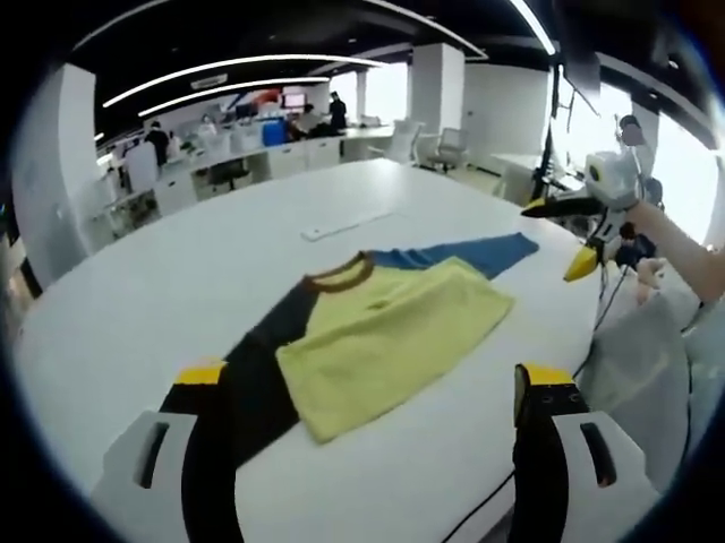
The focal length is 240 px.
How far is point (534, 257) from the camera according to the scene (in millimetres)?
494

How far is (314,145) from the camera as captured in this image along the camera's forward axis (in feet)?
7.26

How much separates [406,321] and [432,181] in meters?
0.78

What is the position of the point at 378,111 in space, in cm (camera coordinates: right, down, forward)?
(17.6, -387.0, 512.2)

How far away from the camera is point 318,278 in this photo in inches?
16.21

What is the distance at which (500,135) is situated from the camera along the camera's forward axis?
3712 mm

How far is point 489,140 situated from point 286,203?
4.77m

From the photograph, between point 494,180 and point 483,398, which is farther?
point 494,180

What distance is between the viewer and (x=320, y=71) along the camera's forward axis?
5.26 meters

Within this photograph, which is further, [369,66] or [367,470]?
[369,66]

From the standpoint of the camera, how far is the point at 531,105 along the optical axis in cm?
293.5

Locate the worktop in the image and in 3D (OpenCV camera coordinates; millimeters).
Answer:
(170, 283), at (-437, 38, 384)

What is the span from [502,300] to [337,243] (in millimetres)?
351

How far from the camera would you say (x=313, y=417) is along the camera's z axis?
20.7 cm

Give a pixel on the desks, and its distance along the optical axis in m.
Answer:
[517, 162], 1.874 m

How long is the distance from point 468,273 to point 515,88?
493.3 cm

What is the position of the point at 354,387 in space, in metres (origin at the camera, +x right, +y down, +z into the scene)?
(-0.021, 0.142, 0.254)

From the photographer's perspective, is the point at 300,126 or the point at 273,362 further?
the point at 300,126

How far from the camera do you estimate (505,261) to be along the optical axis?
47.0 cm
